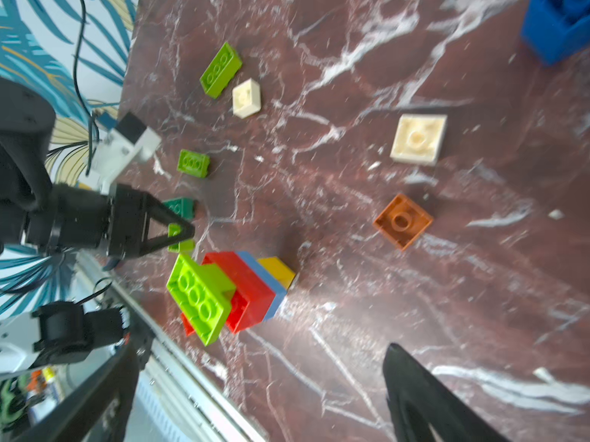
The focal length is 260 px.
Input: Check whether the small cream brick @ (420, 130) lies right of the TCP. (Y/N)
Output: Y
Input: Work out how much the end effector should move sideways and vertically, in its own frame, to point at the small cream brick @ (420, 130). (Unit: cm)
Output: 12.9 cm right / 5.0 cm up
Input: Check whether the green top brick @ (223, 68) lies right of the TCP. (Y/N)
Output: N
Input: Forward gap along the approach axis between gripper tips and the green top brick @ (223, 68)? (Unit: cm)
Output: around 35.2 cm
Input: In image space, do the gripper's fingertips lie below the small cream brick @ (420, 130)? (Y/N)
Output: Y
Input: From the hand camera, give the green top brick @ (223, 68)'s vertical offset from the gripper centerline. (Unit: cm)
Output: 9.4 cm up
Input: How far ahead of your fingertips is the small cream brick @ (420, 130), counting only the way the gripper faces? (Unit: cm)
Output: around 15.0 cm
